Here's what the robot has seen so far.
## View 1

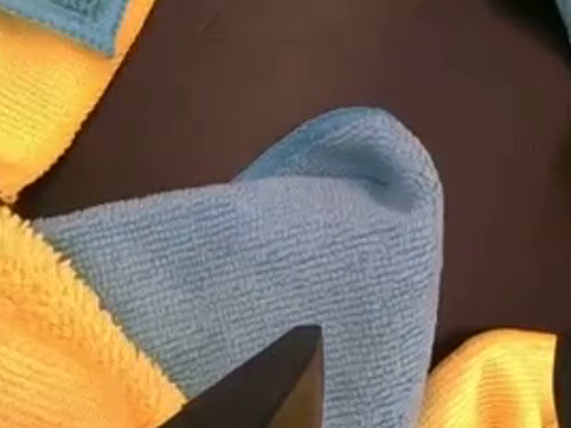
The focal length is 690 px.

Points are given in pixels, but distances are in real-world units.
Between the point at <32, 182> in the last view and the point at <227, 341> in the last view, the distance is 0.062 m.
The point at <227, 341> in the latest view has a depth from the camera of 0.165 m.
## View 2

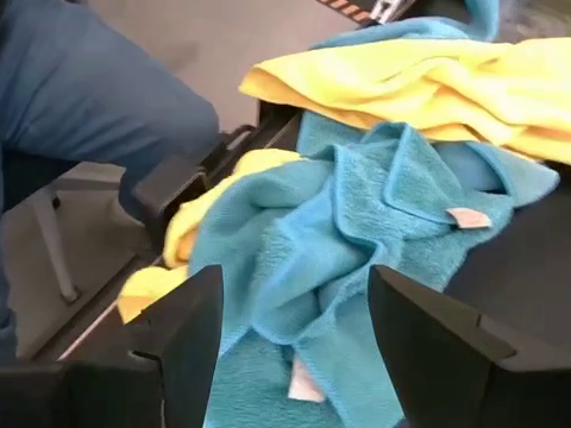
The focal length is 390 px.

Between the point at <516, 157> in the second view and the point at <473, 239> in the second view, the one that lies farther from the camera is the point at <516, 157> in the second view.
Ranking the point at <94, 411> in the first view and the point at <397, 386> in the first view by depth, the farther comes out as the point at <397, 386> in the first view.
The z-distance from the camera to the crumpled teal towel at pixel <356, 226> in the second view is 0.228 m.
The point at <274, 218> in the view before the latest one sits 0.166 m from the camera.
